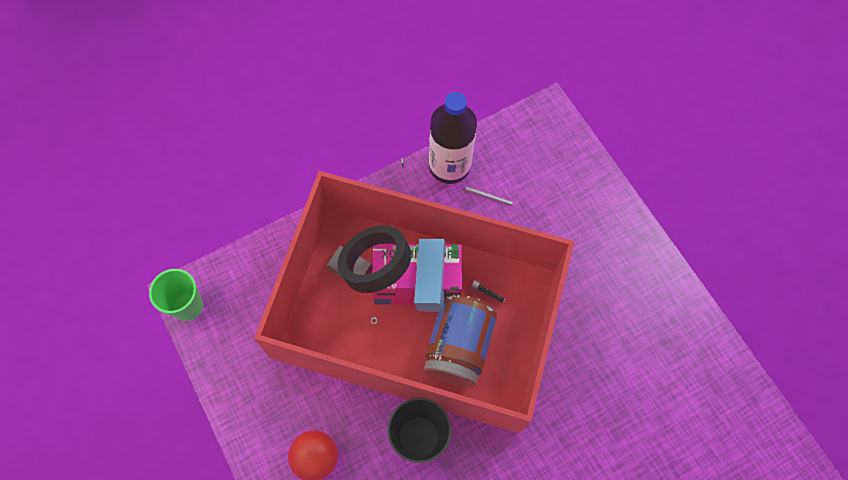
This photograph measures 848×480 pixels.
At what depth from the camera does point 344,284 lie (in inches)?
46.35

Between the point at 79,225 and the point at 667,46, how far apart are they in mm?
1658

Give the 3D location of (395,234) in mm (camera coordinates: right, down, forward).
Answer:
(-40, -8, 1075)

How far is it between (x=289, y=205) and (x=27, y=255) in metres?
0.661

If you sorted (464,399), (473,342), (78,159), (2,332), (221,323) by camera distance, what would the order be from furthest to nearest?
(78,159) → (2,332) → (221,323) → (473,342) → (464,399)

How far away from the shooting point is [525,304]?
3.835ft

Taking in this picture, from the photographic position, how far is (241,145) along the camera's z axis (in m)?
2.046

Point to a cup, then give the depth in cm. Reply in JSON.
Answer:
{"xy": [419, 430], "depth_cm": 109.8}

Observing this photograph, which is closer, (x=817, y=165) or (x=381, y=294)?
(x=381, y=294)

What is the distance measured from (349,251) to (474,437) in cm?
32.0

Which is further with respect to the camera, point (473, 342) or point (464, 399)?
point (473, 342)

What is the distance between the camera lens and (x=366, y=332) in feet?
3.774

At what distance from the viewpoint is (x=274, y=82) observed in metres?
2.118

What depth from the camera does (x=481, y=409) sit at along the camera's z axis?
3.327 feet

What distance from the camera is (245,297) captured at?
1.171m

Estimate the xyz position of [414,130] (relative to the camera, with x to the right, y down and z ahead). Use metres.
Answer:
(-0.026, -0.294, 2.068)

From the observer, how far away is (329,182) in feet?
3.702

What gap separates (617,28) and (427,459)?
5.182ft
